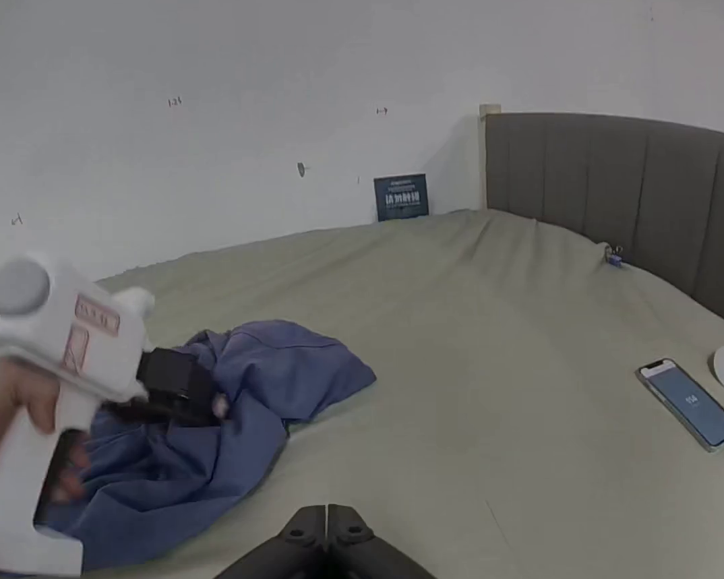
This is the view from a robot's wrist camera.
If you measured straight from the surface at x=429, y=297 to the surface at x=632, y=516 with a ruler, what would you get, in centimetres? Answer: Estimated: 42.3 cm.
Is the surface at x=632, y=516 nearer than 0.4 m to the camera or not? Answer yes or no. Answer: Yes
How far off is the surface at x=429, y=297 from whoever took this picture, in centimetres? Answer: 59.7 cm, roughly.
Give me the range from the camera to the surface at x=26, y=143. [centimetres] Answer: Its depth is about 85.9 cm.
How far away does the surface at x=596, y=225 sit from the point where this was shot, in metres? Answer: About 0.721 m from the camera.
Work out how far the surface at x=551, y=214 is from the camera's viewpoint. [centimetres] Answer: It's 87.6 cm away.
